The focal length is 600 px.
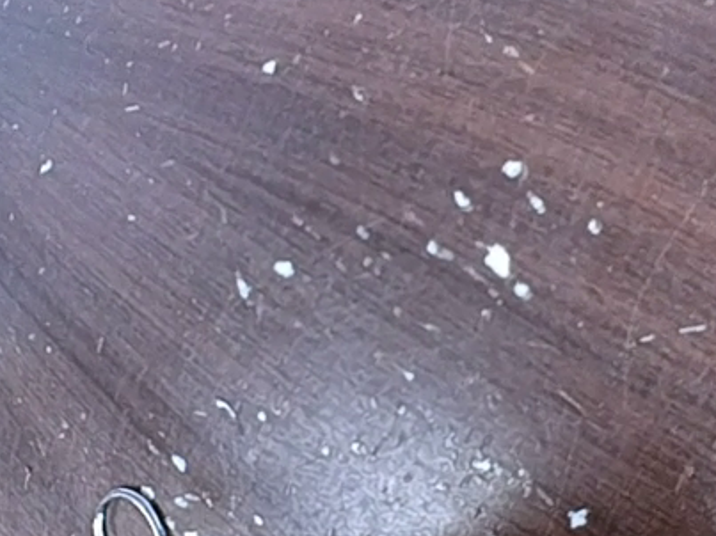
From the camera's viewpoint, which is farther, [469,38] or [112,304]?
[112,304]

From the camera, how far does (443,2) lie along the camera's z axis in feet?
0.339

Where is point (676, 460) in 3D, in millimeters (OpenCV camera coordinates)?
(49, 29, 81)

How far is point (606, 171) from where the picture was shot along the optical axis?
0.090 metres

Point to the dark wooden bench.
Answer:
[540,165]

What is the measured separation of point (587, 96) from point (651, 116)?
0.43 inches

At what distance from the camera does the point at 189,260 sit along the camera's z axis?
0.400 feet

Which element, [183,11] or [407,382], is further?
[183,11]

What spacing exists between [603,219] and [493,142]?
0.022m

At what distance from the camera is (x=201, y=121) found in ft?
0.406

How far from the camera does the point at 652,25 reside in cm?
8.8

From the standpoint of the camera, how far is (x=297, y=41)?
116mm

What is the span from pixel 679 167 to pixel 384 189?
0.050 meters

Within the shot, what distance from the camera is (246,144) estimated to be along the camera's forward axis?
118mm

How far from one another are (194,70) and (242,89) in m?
0.016

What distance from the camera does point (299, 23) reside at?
0.116 metres

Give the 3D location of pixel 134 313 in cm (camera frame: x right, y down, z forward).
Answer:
(-5.0, 0.9, 12.7)

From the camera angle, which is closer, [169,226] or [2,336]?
[169,226]
